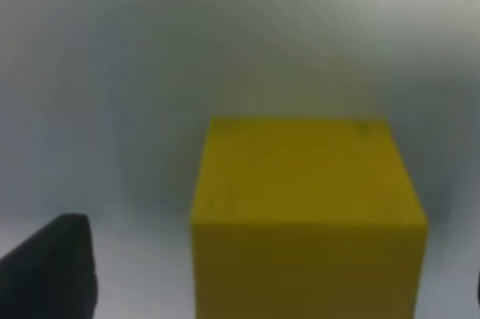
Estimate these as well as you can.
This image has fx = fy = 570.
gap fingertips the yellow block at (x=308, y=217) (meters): 0.021
